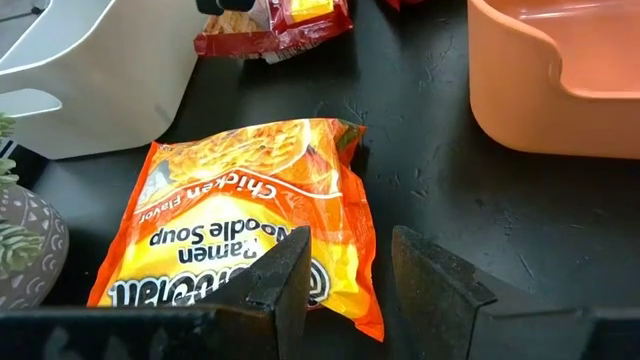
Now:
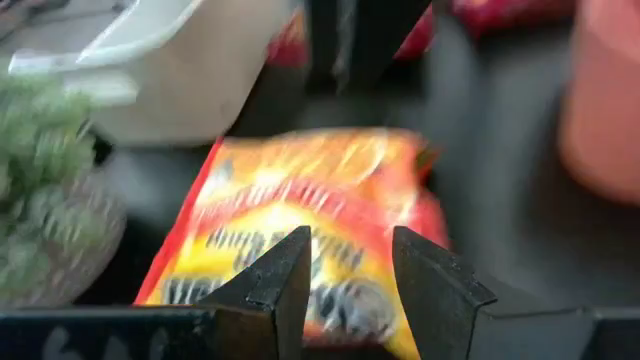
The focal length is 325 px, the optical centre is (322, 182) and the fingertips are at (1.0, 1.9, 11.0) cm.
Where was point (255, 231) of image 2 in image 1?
[196, 226]
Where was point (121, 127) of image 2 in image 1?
[49, 143]
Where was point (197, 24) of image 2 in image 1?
[113, 27]
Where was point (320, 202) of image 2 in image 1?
[254, 191]
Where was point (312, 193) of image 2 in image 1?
[246, 183]
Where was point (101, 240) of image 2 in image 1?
[44, 256]
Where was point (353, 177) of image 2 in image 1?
[283, 164]
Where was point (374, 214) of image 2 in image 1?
[305, 196]
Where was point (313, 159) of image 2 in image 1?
[245, 150]
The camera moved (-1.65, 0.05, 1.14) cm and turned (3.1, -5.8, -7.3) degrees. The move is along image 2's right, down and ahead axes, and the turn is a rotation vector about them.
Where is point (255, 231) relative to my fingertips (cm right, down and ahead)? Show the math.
Same point in image 1: (196, 226)
Lens distortion: small
Corrected for the turn = (196, 226) rotated by (-3.1, 5.8, 7.3) degrees = (226, 228)
Parallax in x = 226 - 255 = -29 px
Pixels from centre = 226 - 322 = -96 px
Depth = (focal length * move right - pixels from centre * move ahead) / parallax = (325 * (-1.65) - (-96) * 1.14) / (-29) = (-536.25 - (-109.44)) / (-29) = -426.81 / (-29) = 14.7 cm
Right of the camera = (x - centre x) * depth / focal length = (255 - 322) * 14.7 / 325 = -3.0 cm
Down from the camera = (y - centre y) * depth / focal length = (231 - 182) * 14.7 / 325 = 2.2 cm
From the fingertips = (right, down, depth) - fingertips = (-3.0, 2.2, 14.7) - (1.0, 1.9, 11.0) = (-4.0, 0.3, 3.7) cm
If I closed now, would that point be between the fingertips? no
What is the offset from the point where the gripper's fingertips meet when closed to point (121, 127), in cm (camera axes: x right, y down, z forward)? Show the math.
Same point in image 1: (49, 143)
Lens distortion: small, but there's too little parallax to triangulate reliably
Estimated depth ~ 23.5 cm
Right of the camera ~ -14.7 cm
Down from the camera ~ -4.1 cm
From the fingertips = (right, down, depth) - fingertips = (-14.7, -4.1, 23.5) - (1.0, 1.9, 11.0) = (-15.7, -6.0, 12.5) cm
If I closed now, would that point be between the fingertips? no
